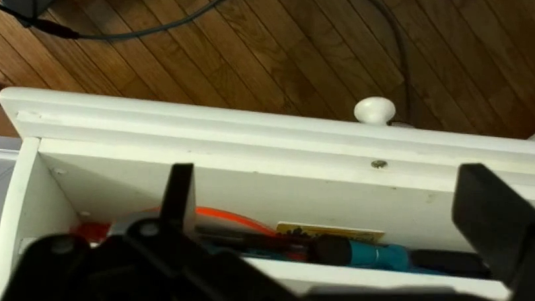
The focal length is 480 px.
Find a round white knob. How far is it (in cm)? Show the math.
Pixel: (375, 107)
Edges: (355, 108), (395, 112)
Span in the image = sqrt((395 - 355)^2 + (112 - 108)^2) = 40 px
Actual span ≈ 2.7 cm
Distance = focal length * actual span / span in the image = 480 * 2.7 / 40 = 32.4 cm
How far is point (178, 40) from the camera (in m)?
1.141
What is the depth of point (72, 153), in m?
0.311
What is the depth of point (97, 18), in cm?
112.2
